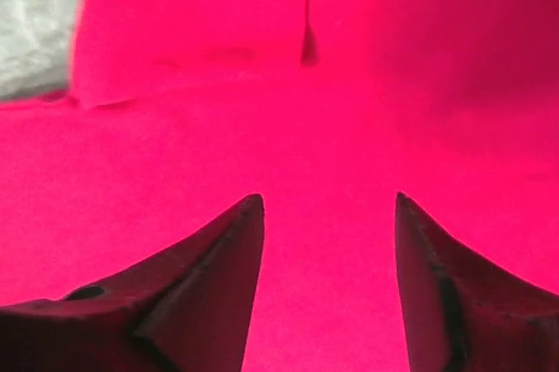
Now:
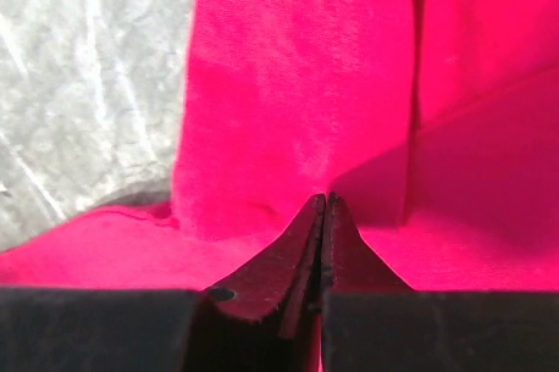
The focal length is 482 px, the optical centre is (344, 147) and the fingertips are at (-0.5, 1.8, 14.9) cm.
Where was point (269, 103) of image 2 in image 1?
out of view
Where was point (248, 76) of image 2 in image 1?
out of view
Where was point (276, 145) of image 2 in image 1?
[180, 2]
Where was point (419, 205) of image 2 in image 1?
[316, 48]
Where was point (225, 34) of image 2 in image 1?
out of view
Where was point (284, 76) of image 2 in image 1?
out of view
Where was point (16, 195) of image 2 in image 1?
out of view
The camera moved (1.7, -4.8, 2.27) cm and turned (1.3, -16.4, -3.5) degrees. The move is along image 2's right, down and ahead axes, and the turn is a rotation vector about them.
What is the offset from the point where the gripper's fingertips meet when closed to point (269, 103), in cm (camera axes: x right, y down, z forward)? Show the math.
In image 1: out of view, so can't triangulate
Depth ≈ 14.9 cm
Right of the camera = (x - centre x) · depth / focal length = (269 - 344) · 14.9 / 482 = -2.3 cm
Down from the camera = (y - centre y) · depth / focal length = (103 - 147) · 14.9 / 482 = -1.4 cm
From the fingertips = (right, down, depth) - fingertips = (-2.3, -1.4, 14.9) - (-0.5, 1.8, 14.9) = (-1.8, -3.2, 0.0) cm
Is that point where the fingertips would close? no
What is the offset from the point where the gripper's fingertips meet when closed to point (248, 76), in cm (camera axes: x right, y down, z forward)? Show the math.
In image 1: out of view, so can't triangulate
Depth ≈ 14.8 cm
Right of the camera = (x - centre x) · depth / focal length = (248 - 344) · 14.8 / 482 = -2.9 cm
Down from the camera = (y - centre y) · depth / focal length = (76 - 147) · 14.8 / 482 = -2.2 cm
From the fingertips = (right, down, depth) - fingertips = (-2.9, -2.2, 14.8) - (-0.5, 1.8, 14.9) = (-2.4, -4.0, -0.1) cm
Is that point where the fingertips would close? no
